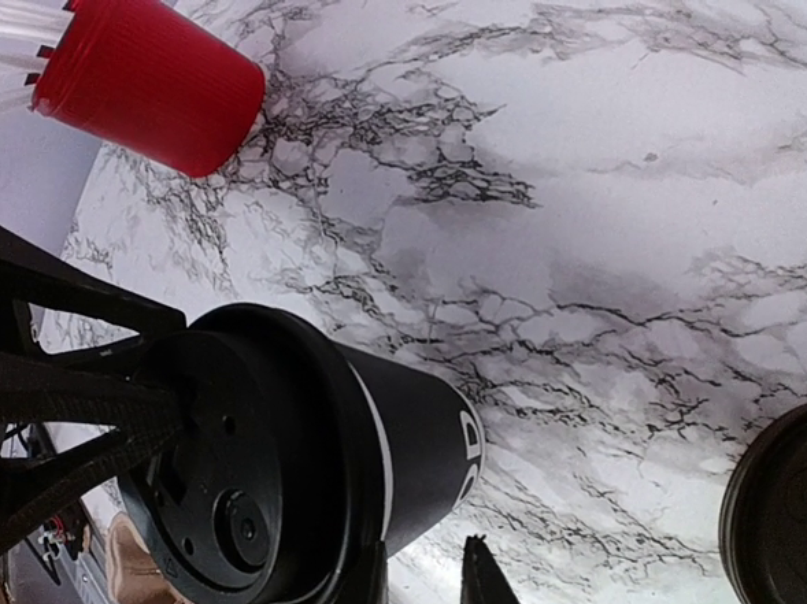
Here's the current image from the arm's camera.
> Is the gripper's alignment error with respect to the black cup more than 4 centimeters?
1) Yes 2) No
2
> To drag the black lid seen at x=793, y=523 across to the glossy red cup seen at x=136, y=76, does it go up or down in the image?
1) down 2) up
2
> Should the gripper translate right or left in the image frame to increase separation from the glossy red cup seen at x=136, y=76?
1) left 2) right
2
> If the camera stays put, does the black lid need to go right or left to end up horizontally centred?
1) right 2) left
2
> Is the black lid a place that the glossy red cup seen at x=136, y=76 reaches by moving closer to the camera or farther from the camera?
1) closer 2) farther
1
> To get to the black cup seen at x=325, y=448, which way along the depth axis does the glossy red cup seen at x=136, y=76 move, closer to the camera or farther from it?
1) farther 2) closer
2
